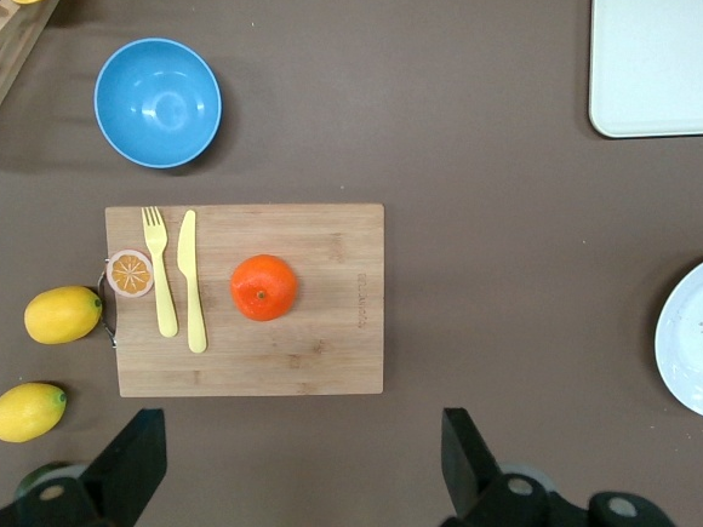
Between the orange near x=264, y=285 and the cutting board near x=321, y=348, the end-of-arm tool is nearest to the orange.
